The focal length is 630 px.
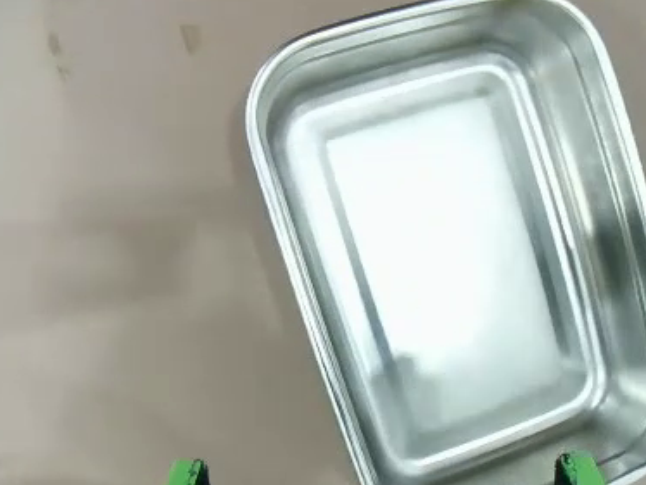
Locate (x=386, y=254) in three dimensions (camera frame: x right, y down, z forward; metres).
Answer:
(0.025, 0.005, 0.250)

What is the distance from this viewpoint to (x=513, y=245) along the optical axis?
253 mm

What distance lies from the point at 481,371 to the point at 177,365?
0.127 metres

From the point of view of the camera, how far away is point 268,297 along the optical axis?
0.248m

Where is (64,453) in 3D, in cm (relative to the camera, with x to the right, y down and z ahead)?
(-11.4, 8.9, 24.6)

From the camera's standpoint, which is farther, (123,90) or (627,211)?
(123,90)

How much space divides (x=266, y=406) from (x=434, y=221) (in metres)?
0.102

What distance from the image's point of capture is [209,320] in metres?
0.247

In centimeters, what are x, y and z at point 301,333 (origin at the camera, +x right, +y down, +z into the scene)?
(-0.9, 3.7, 25.0)

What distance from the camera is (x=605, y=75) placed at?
0.643 ft

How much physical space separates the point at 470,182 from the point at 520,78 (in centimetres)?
5.0

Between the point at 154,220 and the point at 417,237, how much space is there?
0.106 metres

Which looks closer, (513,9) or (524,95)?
(513,9)

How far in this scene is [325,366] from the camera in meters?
0.199

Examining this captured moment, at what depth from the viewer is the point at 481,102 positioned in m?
0.250

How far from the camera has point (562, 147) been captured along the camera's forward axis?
24.4 centimetres

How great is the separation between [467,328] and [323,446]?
0.254 ft

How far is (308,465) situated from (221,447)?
0.122 feet

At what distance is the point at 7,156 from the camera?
241 mm

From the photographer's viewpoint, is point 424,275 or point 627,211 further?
point 424,275

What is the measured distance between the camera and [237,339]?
24.8 cm
